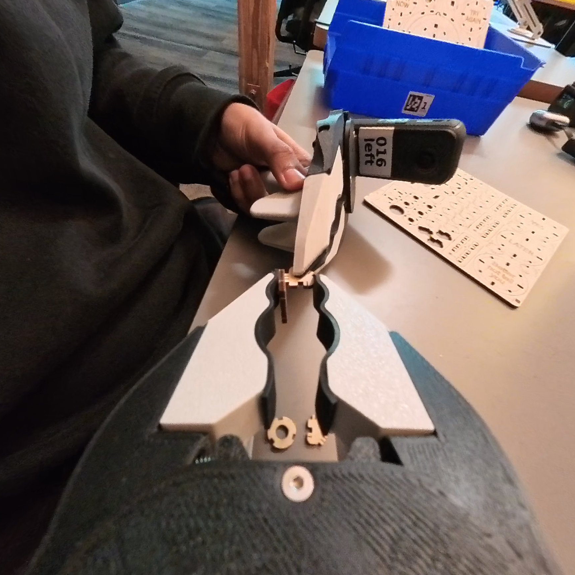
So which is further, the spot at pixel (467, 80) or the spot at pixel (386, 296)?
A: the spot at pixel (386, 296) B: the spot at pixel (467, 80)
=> B
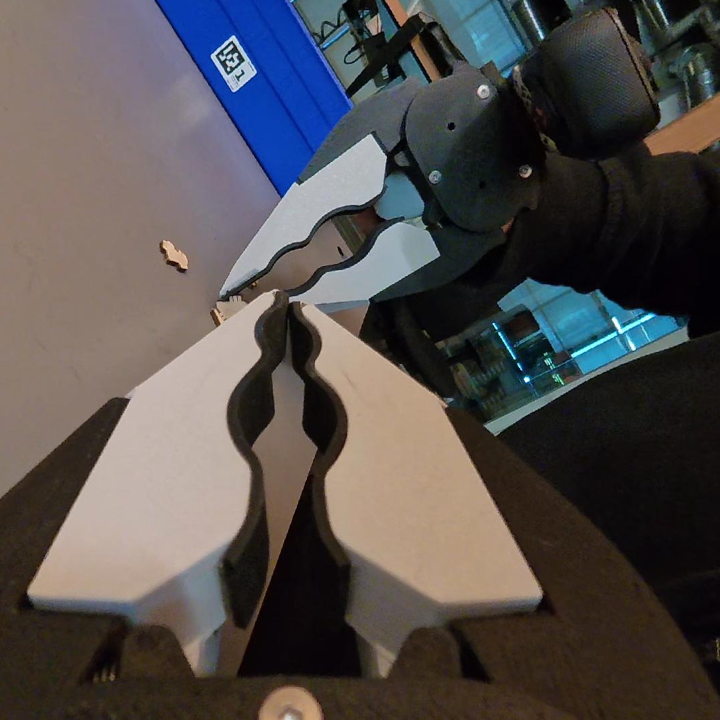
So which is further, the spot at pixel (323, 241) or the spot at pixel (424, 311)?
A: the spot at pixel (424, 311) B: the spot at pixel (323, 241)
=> A
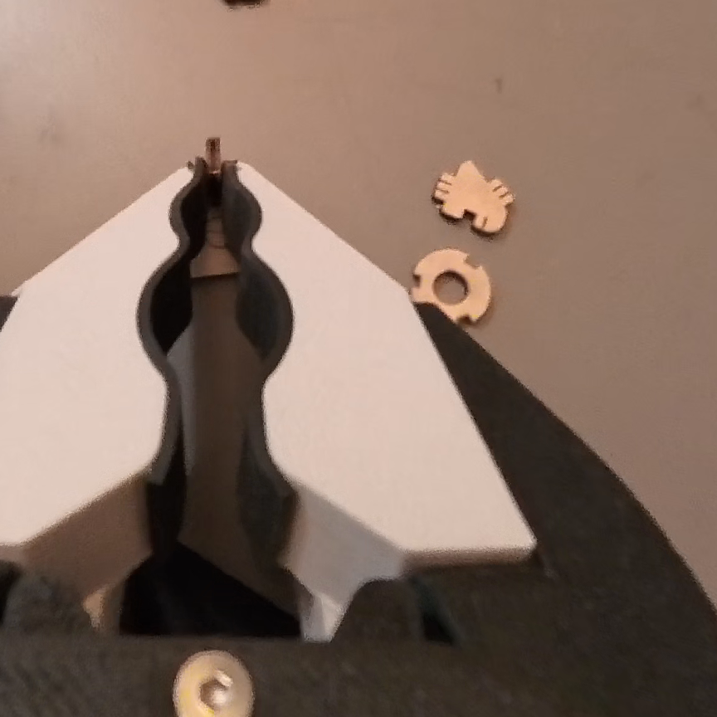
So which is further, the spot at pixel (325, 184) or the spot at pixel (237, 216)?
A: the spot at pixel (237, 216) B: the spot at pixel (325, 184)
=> B
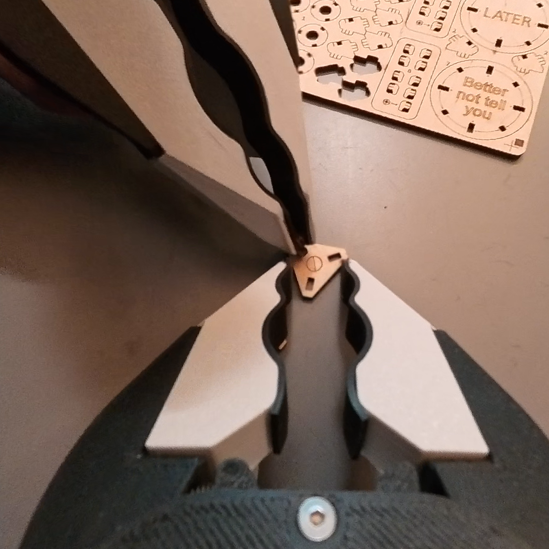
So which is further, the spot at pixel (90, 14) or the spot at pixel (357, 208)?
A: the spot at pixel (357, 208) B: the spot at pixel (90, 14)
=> A
